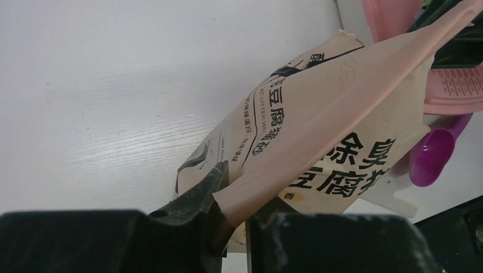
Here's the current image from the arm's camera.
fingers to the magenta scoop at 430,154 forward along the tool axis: 13 centimeters
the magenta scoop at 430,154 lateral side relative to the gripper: Right
